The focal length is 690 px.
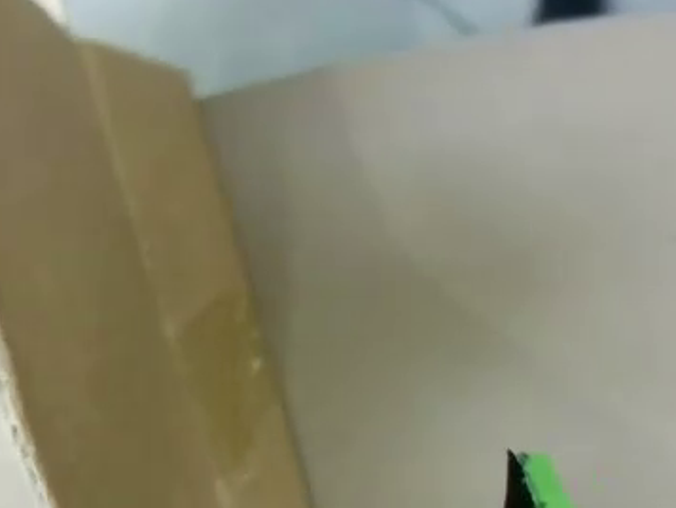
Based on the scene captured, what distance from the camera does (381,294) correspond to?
0.287 metres

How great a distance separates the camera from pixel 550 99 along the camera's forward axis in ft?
0.883

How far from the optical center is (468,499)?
291 millimetres

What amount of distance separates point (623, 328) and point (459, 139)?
105mm

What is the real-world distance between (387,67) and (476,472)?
0.582ft

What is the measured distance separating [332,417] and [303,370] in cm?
2.5

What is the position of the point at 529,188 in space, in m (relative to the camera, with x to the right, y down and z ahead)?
(0.078, -0.027, 0.274)

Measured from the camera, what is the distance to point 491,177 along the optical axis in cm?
27.6

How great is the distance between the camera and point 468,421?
0.942ft

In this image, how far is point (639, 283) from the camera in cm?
27.1

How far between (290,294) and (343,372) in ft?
0.133

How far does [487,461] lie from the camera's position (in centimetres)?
28.8

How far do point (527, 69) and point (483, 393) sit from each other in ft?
0.447

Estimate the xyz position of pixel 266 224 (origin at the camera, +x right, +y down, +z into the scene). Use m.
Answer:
(-0.030, -0.013, 0.291)

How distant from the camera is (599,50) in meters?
0.264

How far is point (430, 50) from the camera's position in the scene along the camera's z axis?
0.900ft

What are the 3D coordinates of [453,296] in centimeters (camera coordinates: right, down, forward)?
(4.8, 1.7, 28.3)

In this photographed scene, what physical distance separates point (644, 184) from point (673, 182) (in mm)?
13
